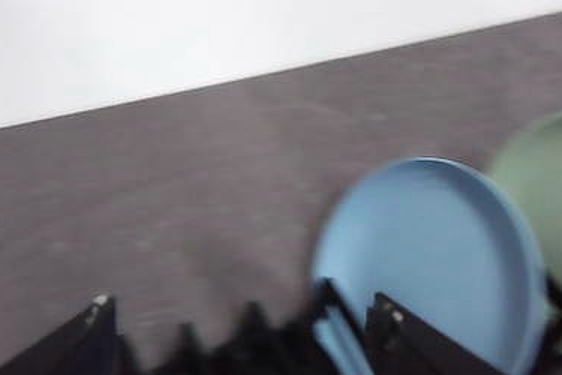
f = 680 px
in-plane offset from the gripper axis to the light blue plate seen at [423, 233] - Right: 0.140 meters / down: 0.153 meters.
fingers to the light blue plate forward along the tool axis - 0.370 meters.
